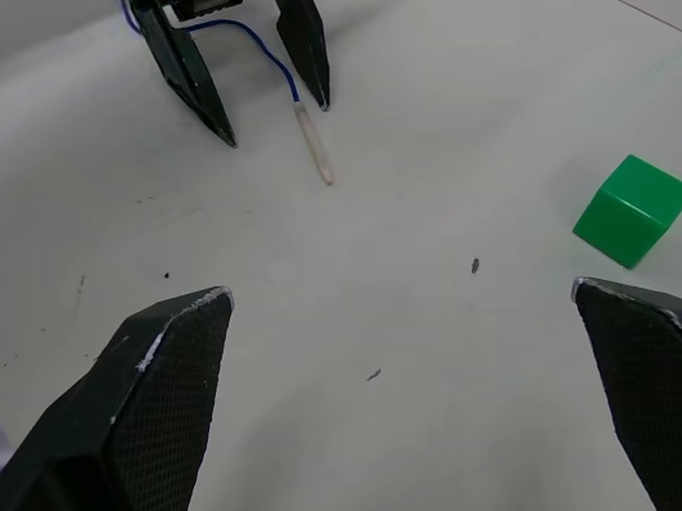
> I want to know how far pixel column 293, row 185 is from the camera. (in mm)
about 232mm
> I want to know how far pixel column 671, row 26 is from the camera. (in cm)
about 31.7cm
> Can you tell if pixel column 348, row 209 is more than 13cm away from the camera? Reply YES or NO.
YES
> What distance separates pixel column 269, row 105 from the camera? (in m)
about 0.263m
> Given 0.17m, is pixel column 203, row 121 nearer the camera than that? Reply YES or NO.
NO
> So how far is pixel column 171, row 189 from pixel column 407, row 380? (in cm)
about 14.0cm
